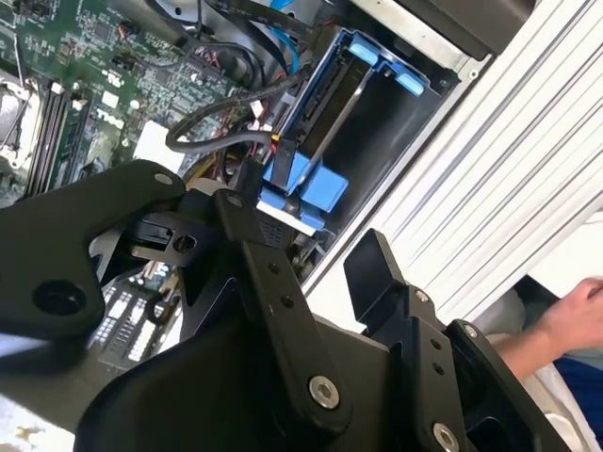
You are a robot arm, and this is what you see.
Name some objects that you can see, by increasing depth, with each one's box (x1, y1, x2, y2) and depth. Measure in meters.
black cable: [166, 65, 313, 154]; 0.202 m
black cable: [214, 9, 289, 74]; 0.223 m
black cable: [217, 149, 228, 184]; 0.315 m
black cable: [194, 40, 266, 86]; 0.329 m
green circuit board: [0, 0, 239, 186]; 0.333 m

